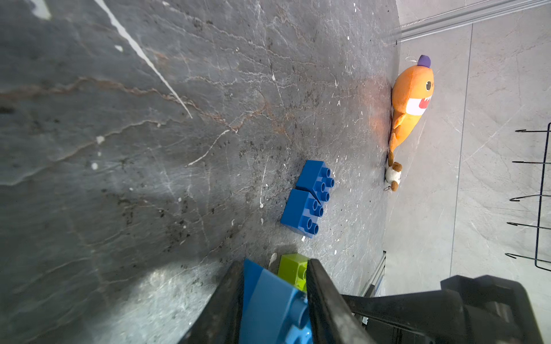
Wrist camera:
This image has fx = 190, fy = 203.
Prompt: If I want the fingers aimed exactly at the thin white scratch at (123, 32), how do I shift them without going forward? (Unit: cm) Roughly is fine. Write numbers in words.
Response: left by six centimetres, up by ten centimetres

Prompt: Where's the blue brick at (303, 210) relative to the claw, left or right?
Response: right

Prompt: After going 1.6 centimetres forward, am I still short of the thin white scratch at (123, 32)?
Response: yes

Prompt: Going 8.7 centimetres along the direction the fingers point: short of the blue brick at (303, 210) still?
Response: no

